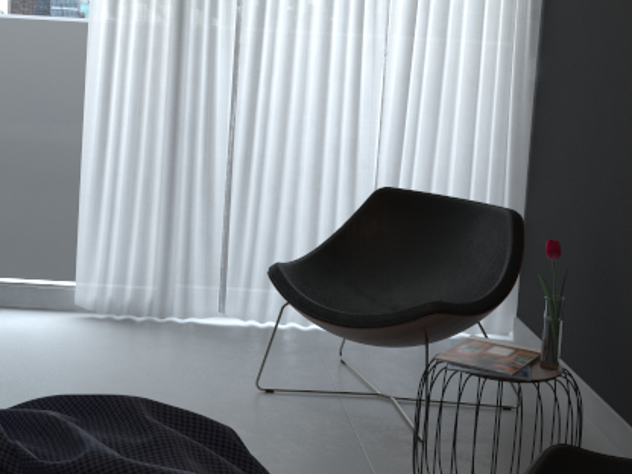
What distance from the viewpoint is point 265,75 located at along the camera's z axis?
5.50m

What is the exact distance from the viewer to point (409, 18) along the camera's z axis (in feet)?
18.0

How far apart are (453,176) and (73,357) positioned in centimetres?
177

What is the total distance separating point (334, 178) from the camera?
5592mm

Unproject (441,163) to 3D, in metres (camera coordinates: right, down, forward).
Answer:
(0.51, -0.31, 5.66)

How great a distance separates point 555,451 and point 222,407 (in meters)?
1.70

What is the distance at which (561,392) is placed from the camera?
5.16 m

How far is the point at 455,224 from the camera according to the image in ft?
16.6

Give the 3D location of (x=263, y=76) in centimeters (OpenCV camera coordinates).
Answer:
(-21, -66, 552)

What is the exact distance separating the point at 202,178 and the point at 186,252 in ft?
1.05

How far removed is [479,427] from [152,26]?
2.04 m

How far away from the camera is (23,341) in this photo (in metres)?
5.17

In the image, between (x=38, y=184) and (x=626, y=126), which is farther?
(x=38, y=184)

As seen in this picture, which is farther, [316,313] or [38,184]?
[38,184]

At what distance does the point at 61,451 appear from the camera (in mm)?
2459

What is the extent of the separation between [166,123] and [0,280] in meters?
0.98

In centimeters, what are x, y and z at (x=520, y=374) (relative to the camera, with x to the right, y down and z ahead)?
(54, 36, 376)

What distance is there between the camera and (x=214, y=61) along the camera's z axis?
544 cm

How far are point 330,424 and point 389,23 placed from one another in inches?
69.8

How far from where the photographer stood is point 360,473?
4169 mm
